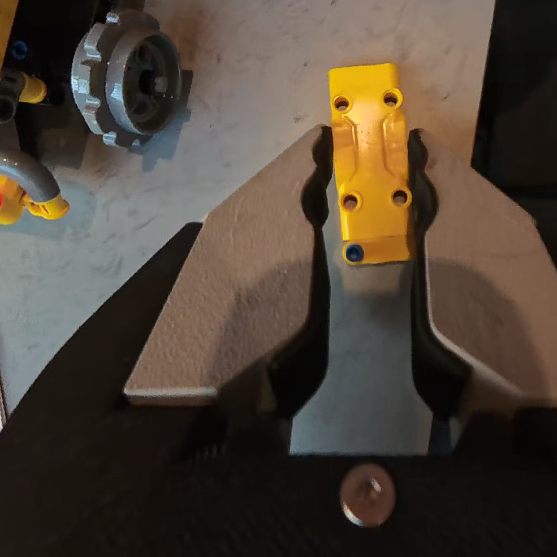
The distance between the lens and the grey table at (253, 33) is 148 millimeters.
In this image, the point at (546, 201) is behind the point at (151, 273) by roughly 134 millimeters.
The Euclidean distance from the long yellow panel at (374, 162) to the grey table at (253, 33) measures 63 millimeters.
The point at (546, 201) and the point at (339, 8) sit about 161 millimeters from each other.
